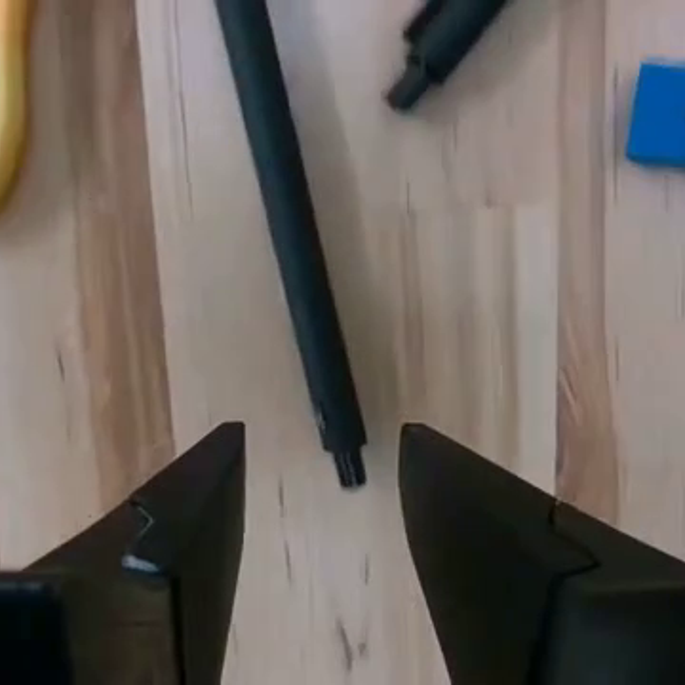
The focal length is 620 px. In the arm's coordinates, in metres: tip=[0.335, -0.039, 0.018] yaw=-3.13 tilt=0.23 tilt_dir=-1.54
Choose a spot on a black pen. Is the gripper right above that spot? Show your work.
Black pen: pixel (305, 286)
Spot straight below the gripper: (325, 422)
Offset right in the picture ≈ -0.005 m
Offset up in the picture ≈ 0.029 m
Picture right, in the arm's axes = (cos(yaw), sin(yaw)) = (cos(-3.13), sin(-3.13)) = (-1.000, -0.012)
Picture up, in the arm's axes = (-sin(yaw), cos(yaw)) = (0.012, -1.000)
Move = offset right × picture right + offset up × picture up = -0.005 × (-1.000, -0.012) + 0.029 × (0.012, -1.000) = (0.005, -0.029) m
New position = tip + move = (0.335, -0.039) + (0.005, -0.029) = (0.340, -0.068) m
Length of the move = √(0.005² + (-0.029)²) = 0.029 m
Lined up (within 0.02 m)? 0.029 ≥ 0.02, so no
